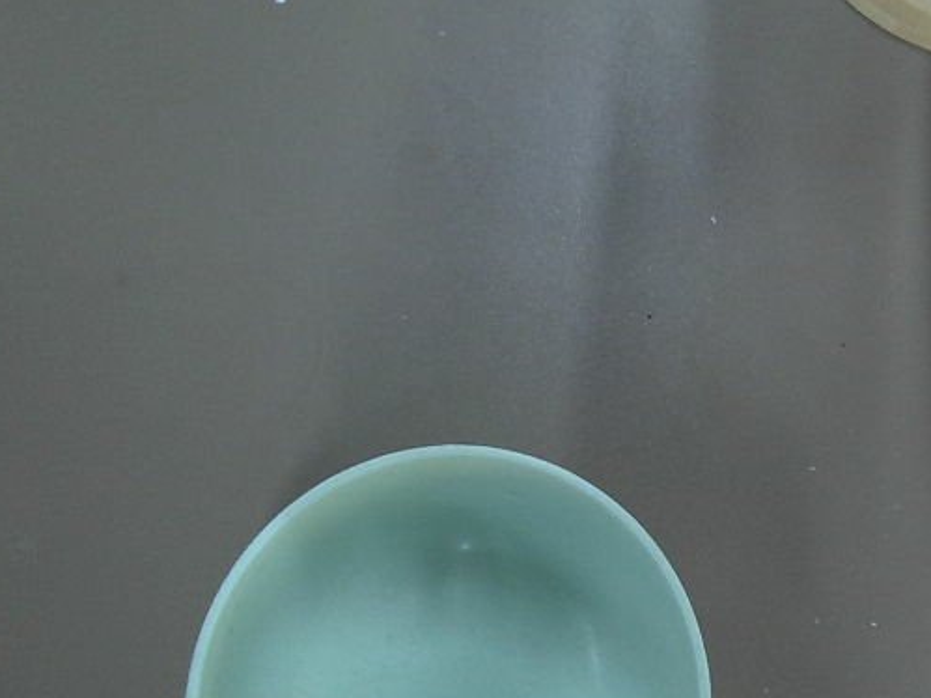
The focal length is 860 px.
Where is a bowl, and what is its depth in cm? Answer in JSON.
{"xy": [450, 682], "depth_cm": 27.4}
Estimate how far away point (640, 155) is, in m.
0.317
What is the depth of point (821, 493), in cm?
29.5
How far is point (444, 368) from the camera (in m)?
0.298
